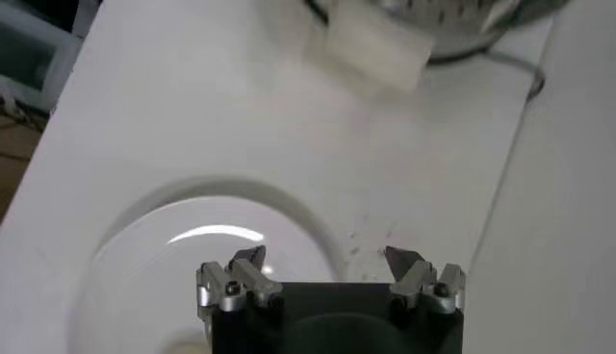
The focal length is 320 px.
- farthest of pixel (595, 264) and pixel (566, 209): pixel (566, 209)
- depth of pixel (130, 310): 375 mm
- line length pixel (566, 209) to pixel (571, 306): 115 mm
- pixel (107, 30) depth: 371 mm
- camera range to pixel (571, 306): 336 mm
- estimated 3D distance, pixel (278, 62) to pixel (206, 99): 106 mm
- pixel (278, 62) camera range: 415 mm
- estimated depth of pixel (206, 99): 396 mm
